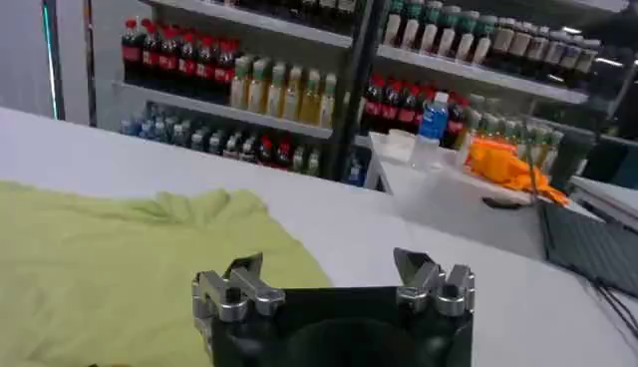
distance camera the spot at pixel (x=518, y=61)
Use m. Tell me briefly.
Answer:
1.32 meters.
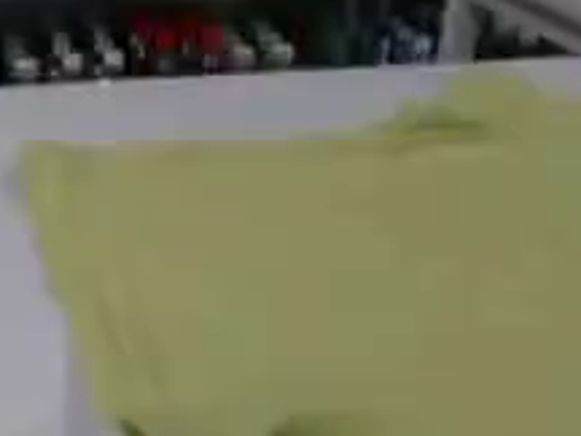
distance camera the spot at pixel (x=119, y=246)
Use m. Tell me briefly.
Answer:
0.47 meters.
